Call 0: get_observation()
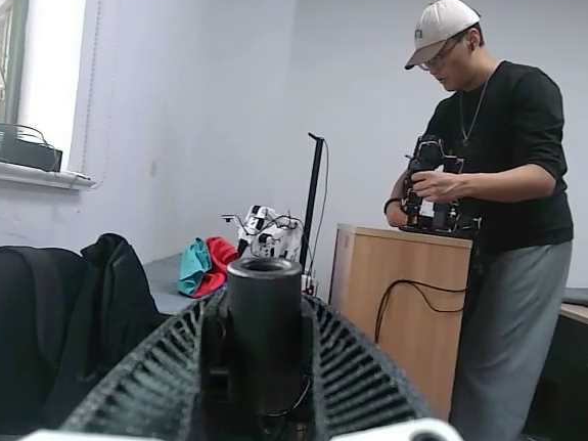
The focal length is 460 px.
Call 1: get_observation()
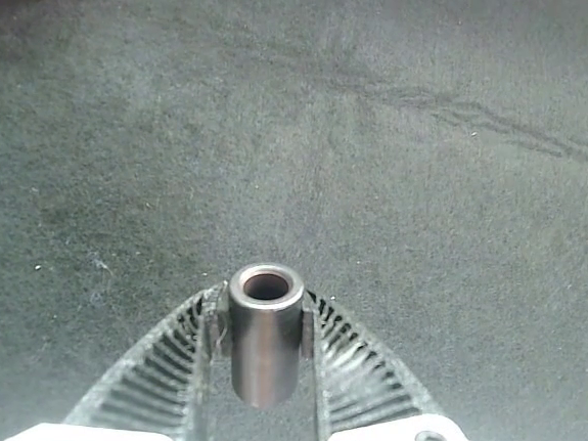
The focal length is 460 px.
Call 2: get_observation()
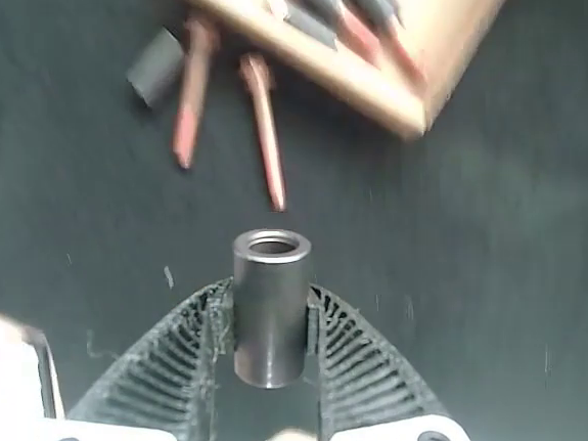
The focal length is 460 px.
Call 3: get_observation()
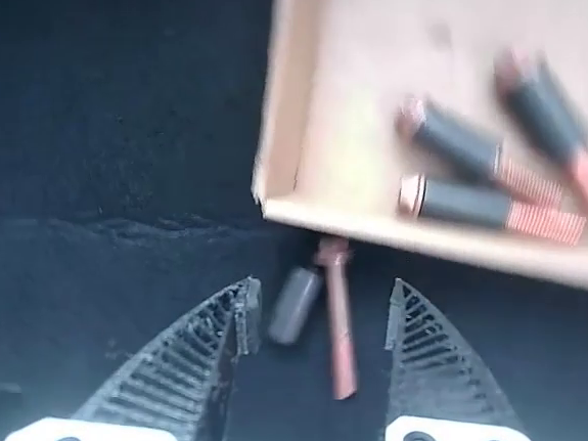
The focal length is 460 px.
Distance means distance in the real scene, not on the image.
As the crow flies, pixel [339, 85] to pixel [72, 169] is 0.5 feet.
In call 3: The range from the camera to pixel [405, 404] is 0.3 feet.
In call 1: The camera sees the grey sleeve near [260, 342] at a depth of 0.4 feet.
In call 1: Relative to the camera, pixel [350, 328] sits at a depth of 0.4 feet.
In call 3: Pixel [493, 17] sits 0.7 feet from the camera.
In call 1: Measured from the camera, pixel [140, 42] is 0.6 feet away.
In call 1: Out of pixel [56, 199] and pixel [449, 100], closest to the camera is pixel [56, 199].
